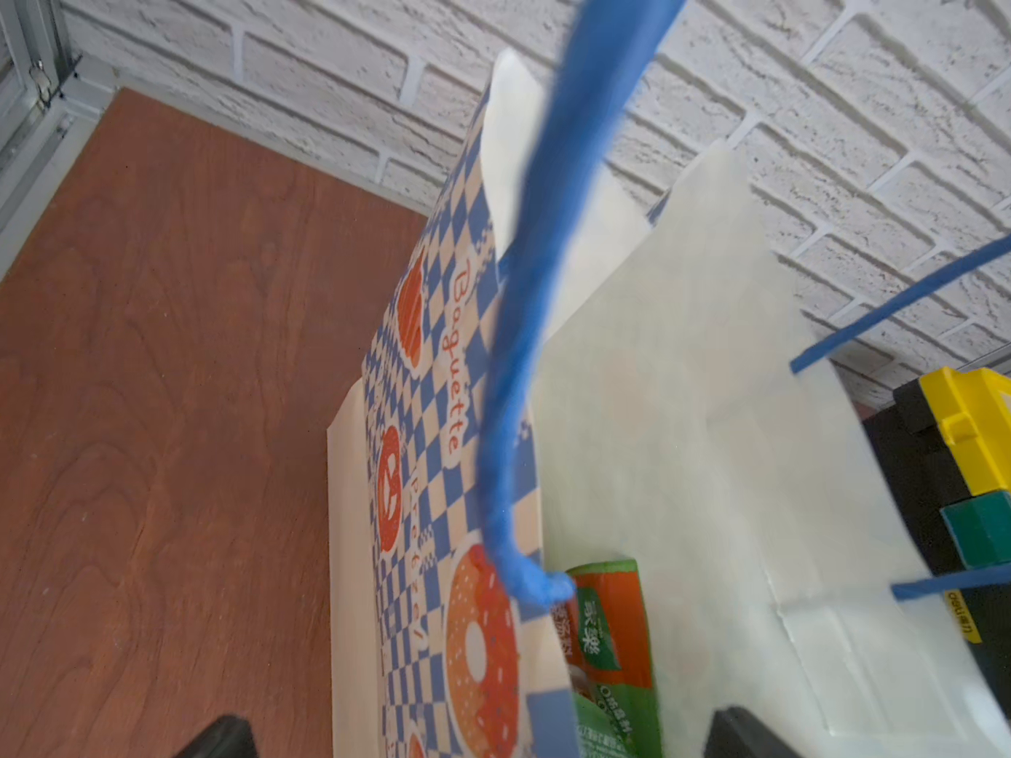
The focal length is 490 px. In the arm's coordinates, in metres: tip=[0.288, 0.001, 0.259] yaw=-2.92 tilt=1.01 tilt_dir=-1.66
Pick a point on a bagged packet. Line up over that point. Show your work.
Bagged packet: pixel (618, 679)
Going straight down, the gripper lands at: (486, 726)
Error right in the picture ≈ 0.147 m
Error up in the picture ≈ 0.018 m
Picture right, in the arm's axes = (cos(yaw), sin(yaw)) = (cos(-2.92), sin(-2.92)) = (-0.976, -0.220)
Picture up, in the arm's axes = (-sin(yaw), cos(yaw)) = (0.220, -0.976)
Move = error right × picture right + error up × picture up = 0.147 × (-0.976, -0.220) + 0.018 × (0.220, -0.976) = (-0.140, -0.050) m
Goal = tip + move = (0.288, 0.001) + (-0.140, -0.050) = (0.148, -0.049) m
Distance to move = √((-0.140)² + (-0.050)²) = 0.149 m
Already lined up (within 0.02 m)? 0.149 ≥ 0.02, so no
